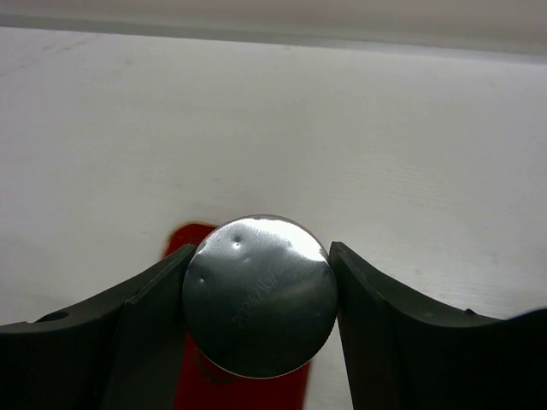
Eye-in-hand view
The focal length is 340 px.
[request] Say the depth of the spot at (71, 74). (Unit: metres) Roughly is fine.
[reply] It's roughly 0.45 m from the lens.
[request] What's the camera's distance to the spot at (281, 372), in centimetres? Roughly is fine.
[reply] 12 cm.
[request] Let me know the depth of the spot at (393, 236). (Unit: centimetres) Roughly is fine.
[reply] Its depth is about 35 cm.
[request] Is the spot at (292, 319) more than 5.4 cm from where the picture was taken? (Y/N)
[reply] Y
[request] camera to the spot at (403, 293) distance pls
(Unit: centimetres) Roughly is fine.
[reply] The depth is 9 cm.
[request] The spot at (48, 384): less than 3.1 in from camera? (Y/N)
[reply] Y
